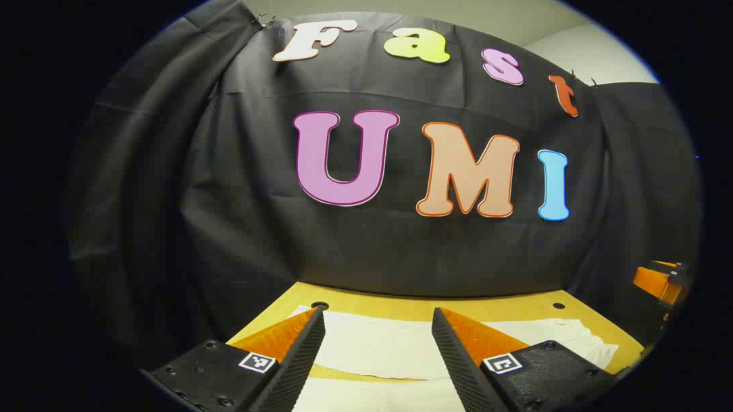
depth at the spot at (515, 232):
49.4 cm
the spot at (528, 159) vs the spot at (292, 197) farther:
The spot at (292, 197)
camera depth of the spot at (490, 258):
53.2 cm
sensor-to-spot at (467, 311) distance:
48.7 cm
